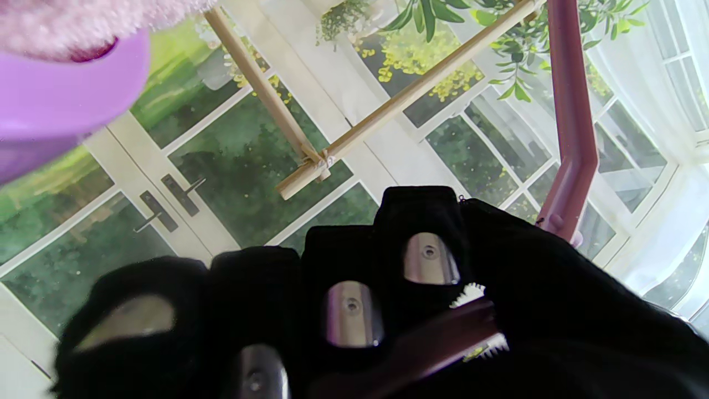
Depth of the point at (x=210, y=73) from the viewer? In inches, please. 18.6 inches
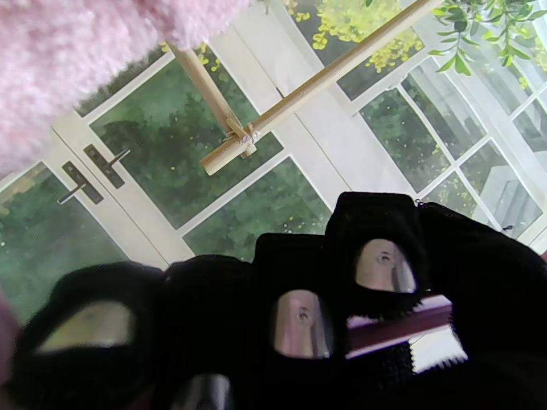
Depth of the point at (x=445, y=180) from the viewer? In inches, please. 20.8 inches
